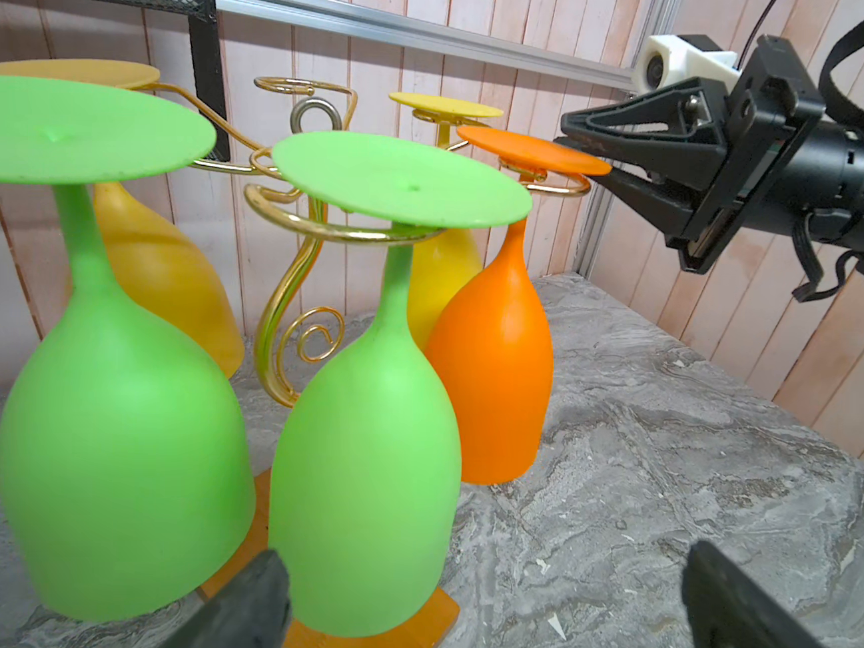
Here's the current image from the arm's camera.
From the jaws, how far left or right is the stem seen at (86, 249) (centimeters)?
Answer:
Left 12.4 centimetres.
find the forward offset of the stem seen at (86, 249) from the fingertips along the gripper's axis
Use centimeters.
Answer:
7.0 centimetres.
